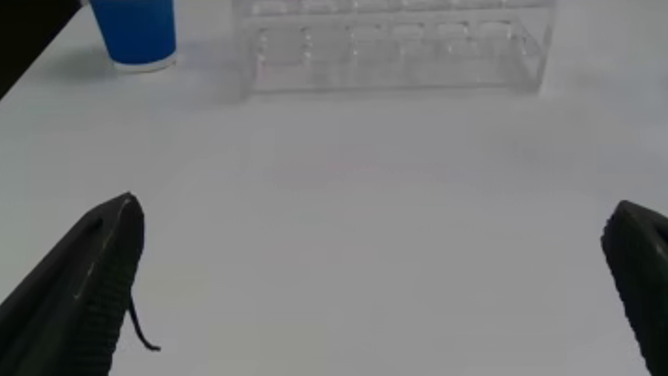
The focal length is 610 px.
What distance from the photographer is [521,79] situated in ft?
1.616

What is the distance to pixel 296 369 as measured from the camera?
272 millimetres

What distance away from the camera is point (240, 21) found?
0.461m

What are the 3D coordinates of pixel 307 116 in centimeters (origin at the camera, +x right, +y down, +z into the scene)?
(-2.0, -5.2, 46.0)

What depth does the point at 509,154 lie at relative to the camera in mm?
416

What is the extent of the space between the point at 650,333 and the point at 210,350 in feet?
0.725

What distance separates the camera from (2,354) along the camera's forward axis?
74 millimetres

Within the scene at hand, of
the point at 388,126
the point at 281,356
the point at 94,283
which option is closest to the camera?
the point at 94,283

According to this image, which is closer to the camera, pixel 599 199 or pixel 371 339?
pixel 371 339

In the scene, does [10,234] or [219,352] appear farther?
[10,234]

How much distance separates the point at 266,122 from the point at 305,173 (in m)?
0.073

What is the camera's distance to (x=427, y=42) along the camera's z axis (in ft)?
1.560

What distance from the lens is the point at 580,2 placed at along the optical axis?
641mm

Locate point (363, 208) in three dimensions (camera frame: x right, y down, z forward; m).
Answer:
(0.018, 0.013, 0.369)

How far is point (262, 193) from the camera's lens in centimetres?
38.3

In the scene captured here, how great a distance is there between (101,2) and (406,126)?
26.3cm

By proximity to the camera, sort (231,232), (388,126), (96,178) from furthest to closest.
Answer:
(388,126)
(96,178)
(231,232)

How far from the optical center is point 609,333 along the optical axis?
0.288 m

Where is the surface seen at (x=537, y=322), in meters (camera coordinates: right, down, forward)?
(0.100, 0.066, 0.294)

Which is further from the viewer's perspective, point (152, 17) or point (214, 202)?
point (152, 17)

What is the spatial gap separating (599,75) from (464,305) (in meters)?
0.296

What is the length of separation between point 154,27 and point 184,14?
0.135m

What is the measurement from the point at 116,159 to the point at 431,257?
22.8 cm
